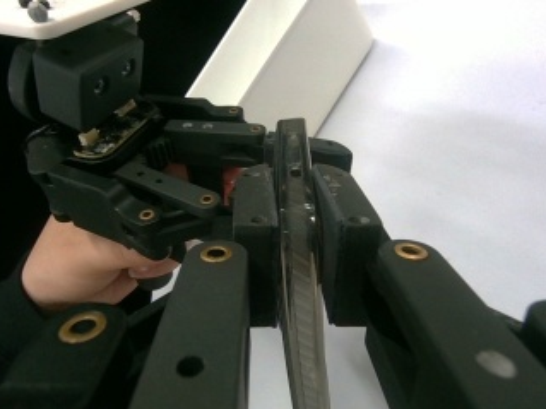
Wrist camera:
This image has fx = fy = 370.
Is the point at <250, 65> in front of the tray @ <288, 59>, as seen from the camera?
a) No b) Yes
a) No
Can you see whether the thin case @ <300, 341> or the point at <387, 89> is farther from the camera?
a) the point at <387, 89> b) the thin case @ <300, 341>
a) the point at <387, 89>
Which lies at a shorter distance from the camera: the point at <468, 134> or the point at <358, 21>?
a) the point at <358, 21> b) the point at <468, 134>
b) the point at <468, 134>
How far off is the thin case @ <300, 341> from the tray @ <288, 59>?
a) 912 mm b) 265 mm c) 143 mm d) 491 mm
b) 265 mm
